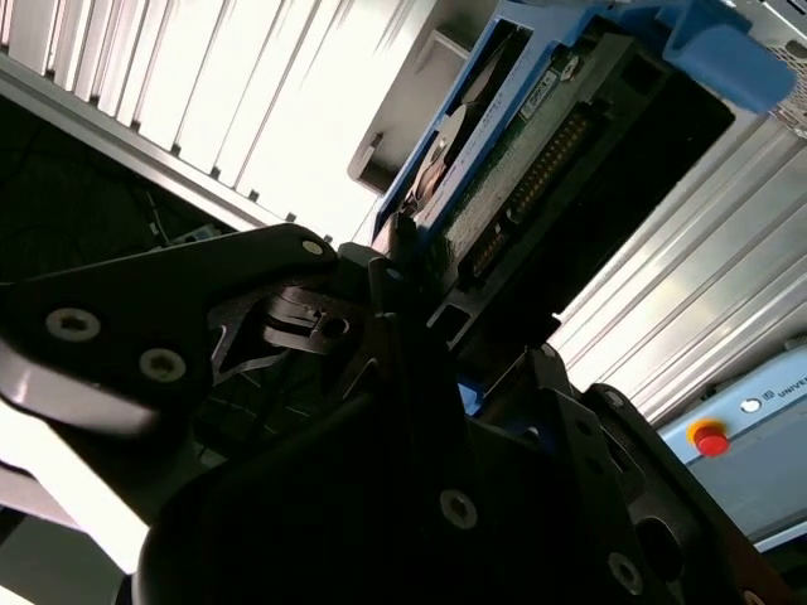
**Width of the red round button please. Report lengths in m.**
It's about 0.028 m across.

